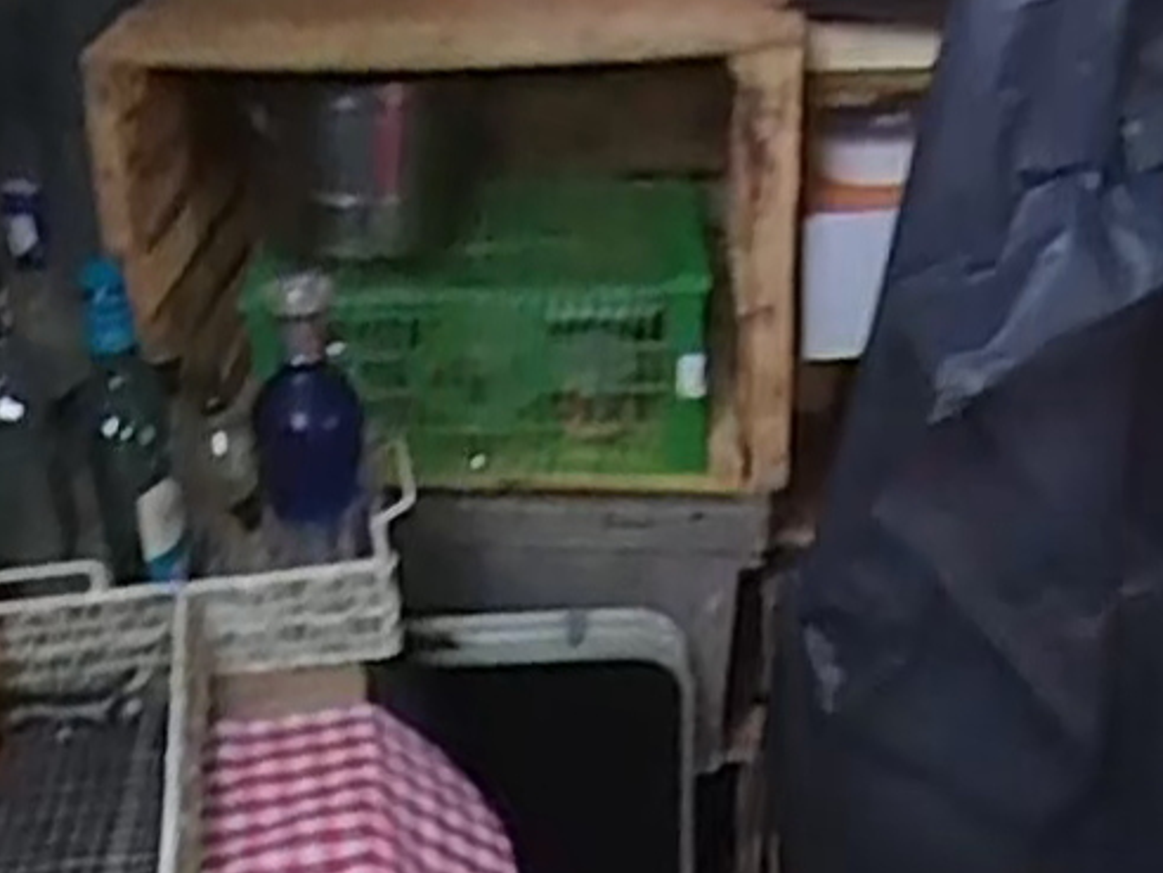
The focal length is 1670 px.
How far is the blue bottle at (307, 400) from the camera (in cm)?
112.5
